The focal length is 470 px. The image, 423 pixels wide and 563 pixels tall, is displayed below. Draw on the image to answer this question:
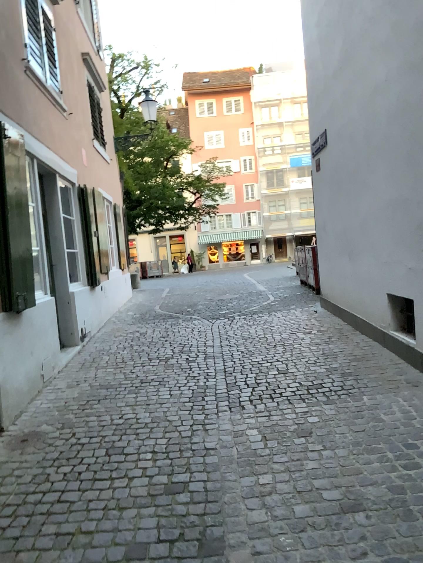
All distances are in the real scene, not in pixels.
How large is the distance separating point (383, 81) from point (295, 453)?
10.7ft

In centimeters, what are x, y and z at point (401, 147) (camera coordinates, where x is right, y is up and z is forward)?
(165, 111, 407)

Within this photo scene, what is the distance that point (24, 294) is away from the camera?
3.93m

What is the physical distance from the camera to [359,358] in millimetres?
4477

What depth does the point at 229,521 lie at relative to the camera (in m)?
2.20

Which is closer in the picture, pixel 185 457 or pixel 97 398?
pixel 185 457

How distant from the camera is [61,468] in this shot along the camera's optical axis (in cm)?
283

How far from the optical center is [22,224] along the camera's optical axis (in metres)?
3.93

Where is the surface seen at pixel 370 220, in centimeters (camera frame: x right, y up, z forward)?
(160, 56, 472)

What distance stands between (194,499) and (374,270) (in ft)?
10.4

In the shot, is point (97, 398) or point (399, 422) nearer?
point (399, 422)

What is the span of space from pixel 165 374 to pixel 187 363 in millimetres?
410

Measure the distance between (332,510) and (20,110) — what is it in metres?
4.42

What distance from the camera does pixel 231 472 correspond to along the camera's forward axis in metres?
2.63

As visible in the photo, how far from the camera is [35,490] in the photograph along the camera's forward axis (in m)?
2.60

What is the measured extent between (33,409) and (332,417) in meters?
2.36

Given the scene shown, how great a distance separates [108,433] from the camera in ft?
10.8

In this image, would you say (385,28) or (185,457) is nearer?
(185,457)

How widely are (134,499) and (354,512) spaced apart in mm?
1102

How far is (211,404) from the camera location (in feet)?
12.1

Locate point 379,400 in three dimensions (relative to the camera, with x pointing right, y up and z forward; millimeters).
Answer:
(1220, -907, 3416)
